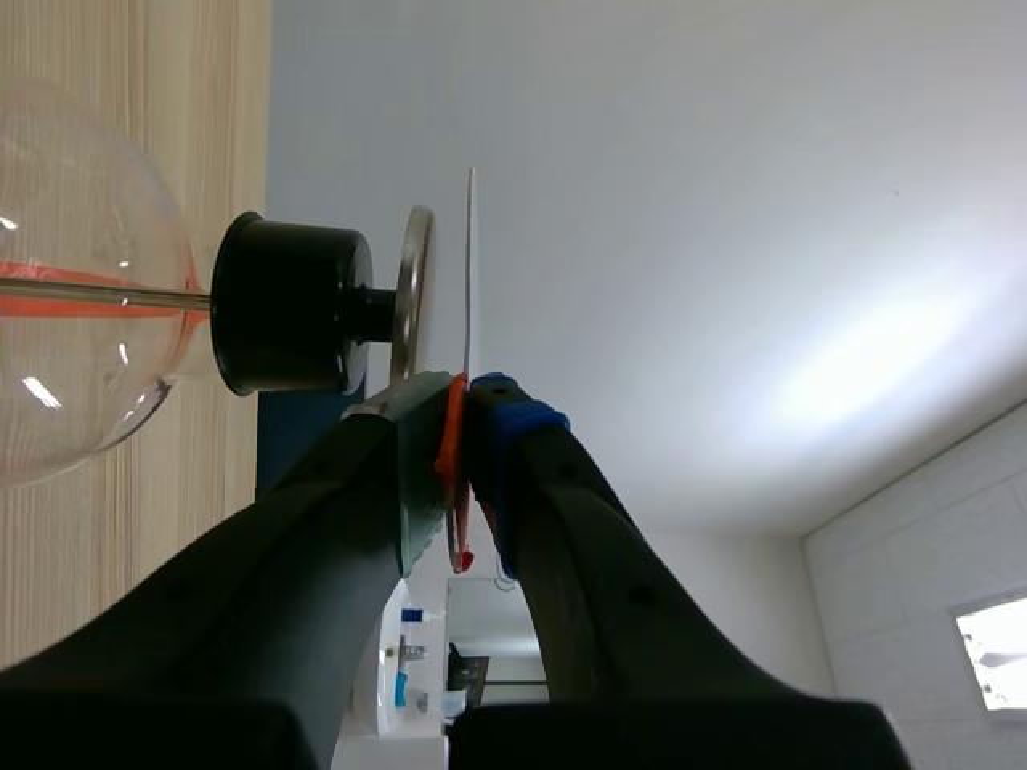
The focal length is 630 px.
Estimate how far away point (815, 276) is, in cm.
135.4
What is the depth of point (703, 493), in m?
2.380
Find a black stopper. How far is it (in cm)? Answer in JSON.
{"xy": [297, 312], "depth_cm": 12.2}
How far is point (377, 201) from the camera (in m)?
1.177
